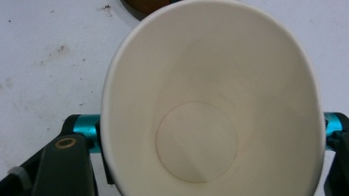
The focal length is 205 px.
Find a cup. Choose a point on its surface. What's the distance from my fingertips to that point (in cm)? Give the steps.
Where the fingertips would meet: at (201, 124), depth ≈ 11.2 cm
Cup: at (212, 116), depth ≈ 12.1 cm
Ahead = object depth − fingertip depth = 12.1 − 11.2 = 0.9 cm
Right of the fingertips ≈ 0.7 cm
Down from the fingertips ≈ -0.4 cm
Distance = √(ahead² + right² + down²) = √(0.9² + 0.7² + (-0.4)²) = 1.2 cm
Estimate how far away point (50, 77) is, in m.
0.146
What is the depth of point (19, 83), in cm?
14.3
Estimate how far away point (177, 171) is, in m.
0.107
